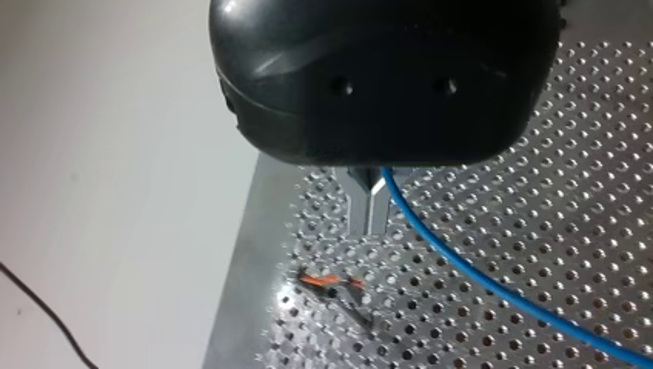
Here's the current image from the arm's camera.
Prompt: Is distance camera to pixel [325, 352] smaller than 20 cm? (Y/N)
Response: N

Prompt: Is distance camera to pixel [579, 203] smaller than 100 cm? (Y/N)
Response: Y

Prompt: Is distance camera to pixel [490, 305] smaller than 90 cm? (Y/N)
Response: Y

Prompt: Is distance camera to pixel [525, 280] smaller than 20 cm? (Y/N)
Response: N

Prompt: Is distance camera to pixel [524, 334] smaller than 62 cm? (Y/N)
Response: Y

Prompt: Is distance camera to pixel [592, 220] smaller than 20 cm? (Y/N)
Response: N

